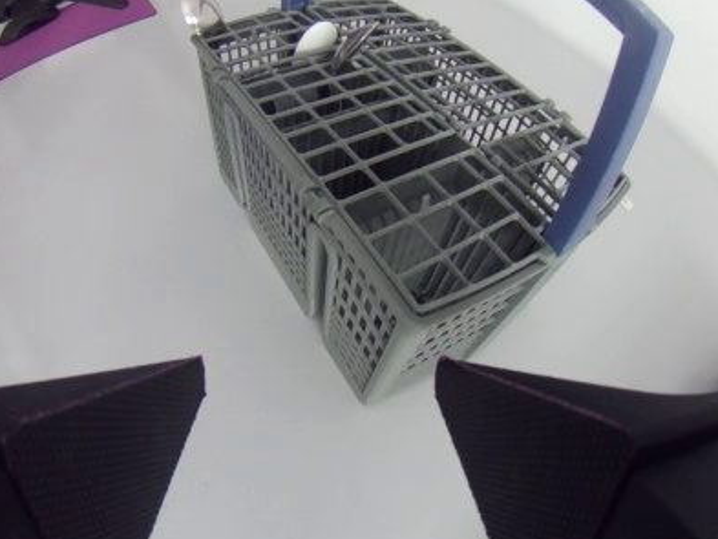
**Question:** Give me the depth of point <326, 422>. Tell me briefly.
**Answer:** Point <326, 422> sits 216 mm from the camera.

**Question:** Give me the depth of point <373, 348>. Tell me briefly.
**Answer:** Point <373, 348> sits 172 mm from the camera.

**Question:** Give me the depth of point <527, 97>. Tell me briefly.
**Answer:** Point <527, 97> sits 202 mm from the camera.

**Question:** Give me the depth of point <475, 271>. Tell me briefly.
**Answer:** Point <475, 271> sits 140 mm from the camera.

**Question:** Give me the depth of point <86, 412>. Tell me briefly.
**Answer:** Point <86, 412> sits 56 mm from the camera.

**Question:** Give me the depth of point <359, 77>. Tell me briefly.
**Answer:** Point <359, 77> sits 189 mm from the camera.

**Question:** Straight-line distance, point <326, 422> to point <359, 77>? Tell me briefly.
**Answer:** A string stretched from point <326, 422> to point <359, 77> would measure 181 mm.

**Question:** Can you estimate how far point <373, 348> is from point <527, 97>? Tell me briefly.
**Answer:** The segment joining point <527, 97> and point <373, 348> has a length of 157 mm.

